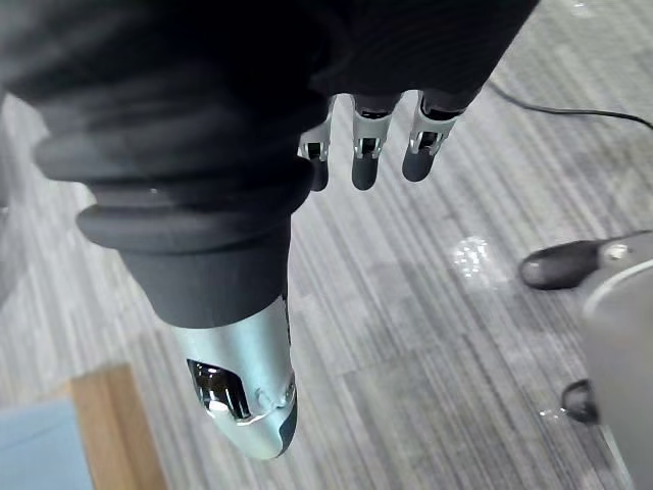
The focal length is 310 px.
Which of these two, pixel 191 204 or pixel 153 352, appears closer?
pixel 191 204

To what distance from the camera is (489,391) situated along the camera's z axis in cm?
54.0

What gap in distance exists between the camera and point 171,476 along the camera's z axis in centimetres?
98.1

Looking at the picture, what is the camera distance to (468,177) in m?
0.57

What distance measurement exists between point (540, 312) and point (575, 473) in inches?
10.35

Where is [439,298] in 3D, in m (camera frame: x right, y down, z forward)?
(0.223, 0.081, 0.578)

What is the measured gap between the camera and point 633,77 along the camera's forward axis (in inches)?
19.95

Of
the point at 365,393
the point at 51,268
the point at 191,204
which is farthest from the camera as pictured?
the point at 51,268

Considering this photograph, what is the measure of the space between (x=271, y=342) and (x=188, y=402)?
103.7cm

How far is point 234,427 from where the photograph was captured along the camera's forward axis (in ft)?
0.24

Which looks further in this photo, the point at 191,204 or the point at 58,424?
the point at 58,424

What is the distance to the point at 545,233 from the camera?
534 mm

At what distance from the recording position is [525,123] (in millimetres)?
534

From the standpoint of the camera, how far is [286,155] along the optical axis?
5.7 centimetres

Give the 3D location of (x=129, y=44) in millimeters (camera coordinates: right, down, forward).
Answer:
(-24, -27, 38)

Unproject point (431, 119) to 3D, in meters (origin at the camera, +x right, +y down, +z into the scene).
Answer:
(0.047, -0.057, 0.130)

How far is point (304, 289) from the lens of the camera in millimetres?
711

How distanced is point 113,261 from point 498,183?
4.015ft

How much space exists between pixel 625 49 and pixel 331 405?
870 millimetres

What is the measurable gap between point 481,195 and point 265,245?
592 millimetres

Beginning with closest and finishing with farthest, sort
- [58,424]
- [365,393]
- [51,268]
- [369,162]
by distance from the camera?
[369,162] → [365,393] → [58,424] → [51,268]

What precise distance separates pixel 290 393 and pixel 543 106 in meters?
0.71

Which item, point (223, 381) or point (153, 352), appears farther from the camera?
point (153, 352)
